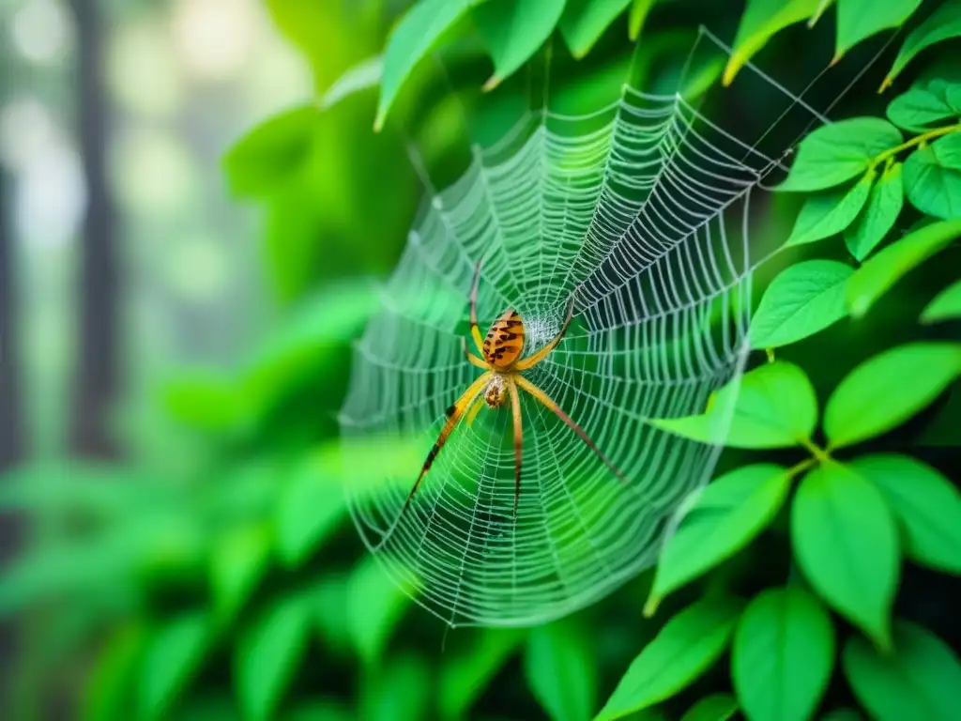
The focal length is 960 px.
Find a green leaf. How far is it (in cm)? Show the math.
Location: (846, 546)
Edge pixels: (819, 466), (885, 648)
Size in pixels = sqrt((885 - 819)**2 + (648 - 466)**2) = 194 px
Actual size ~ 7.5 cm
Distance = focal length * actual size / size in pixels = 960 * 7.5 / 194 = 37.1 cm
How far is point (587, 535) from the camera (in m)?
0.52
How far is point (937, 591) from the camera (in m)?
0.49
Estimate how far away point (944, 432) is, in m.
0.46
